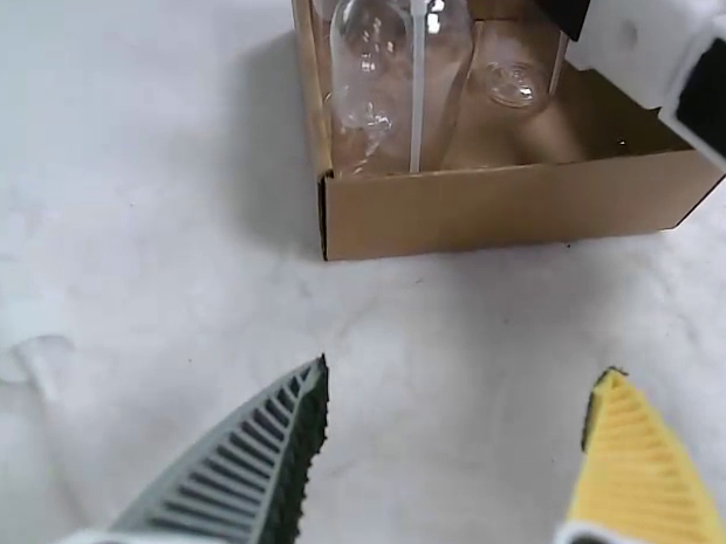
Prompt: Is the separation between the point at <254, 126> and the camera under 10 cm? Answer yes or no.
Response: No.

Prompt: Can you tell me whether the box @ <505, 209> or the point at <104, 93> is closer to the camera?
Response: The box @ <505, 209>.

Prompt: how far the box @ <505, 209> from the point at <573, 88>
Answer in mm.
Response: ~112 mm.

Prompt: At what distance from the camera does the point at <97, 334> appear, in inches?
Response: ~7.4 in.

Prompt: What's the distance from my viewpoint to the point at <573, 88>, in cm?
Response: ~26.5 cm.

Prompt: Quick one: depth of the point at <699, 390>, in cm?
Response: ~18.9 cm.

